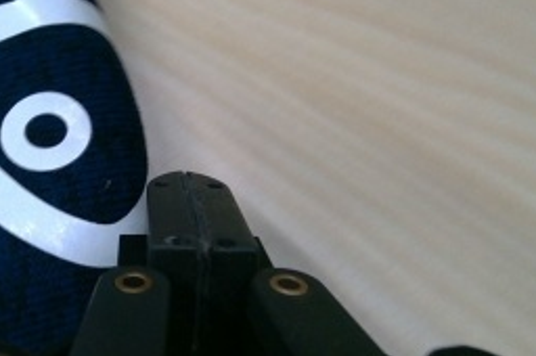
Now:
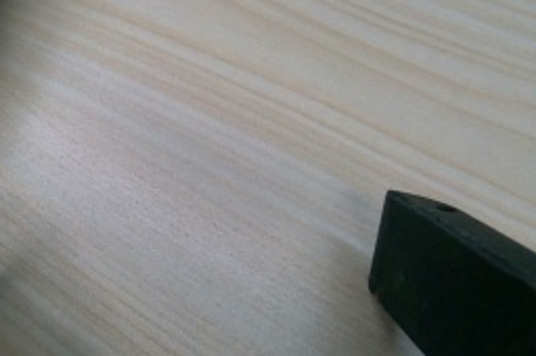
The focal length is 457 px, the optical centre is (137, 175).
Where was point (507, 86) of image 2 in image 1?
out of view
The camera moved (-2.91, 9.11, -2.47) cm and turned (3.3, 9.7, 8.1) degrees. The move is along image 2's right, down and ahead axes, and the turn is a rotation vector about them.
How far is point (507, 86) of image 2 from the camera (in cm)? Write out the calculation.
In image 1: out of view, so can't triangulate
Estimated depth ≈ 13.1 cm
